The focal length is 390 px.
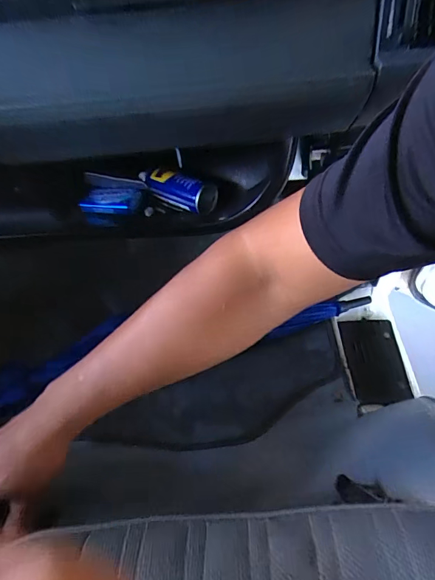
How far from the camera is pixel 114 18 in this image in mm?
306

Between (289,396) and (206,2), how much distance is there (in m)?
0.616

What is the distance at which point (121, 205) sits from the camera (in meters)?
0.544

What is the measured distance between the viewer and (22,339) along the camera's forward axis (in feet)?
2.768

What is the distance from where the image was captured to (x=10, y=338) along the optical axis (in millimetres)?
831

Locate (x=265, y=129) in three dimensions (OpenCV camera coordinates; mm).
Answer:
(50, -166, 405)

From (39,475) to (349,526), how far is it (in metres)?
0.270

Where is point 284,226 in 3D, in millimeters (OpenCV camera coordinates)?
(49, -47, 291)

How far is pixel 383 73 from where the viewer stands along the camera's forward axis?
1.077ft

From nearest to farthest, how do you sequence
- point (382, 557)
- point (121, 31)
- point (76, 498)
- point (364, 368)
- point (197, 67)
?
point (382, 557)
point (121, 31)
point (197, 67)
point (76, 498)
point (364, 368)

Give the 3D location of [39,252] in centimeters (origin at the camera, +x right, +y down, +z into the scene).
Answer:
(-35.8, -7.6, 78.4)

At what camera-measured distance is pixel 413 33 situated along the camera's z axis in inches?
12.14

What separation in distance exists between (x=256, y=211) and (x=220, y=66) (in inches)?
6.73

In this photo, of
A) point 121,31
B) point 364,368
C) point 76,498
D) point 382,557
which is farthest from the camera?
point 364,368

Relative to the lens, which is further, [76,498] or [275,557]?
[76,498]

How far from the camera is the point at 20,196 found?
543 millimetres

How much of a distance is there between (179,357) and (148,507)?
1.022 ft

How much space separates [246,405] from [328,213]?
530 millimetres

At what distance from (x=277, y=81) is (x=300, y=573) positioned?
1.399ft

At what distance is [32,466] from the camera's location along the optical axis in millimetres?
350

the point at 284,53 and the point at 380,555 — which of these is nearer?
the point at 380,555

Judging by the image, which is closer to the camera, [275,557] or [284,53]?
[275,557]

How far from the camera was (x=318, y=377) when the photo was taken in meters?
0.734
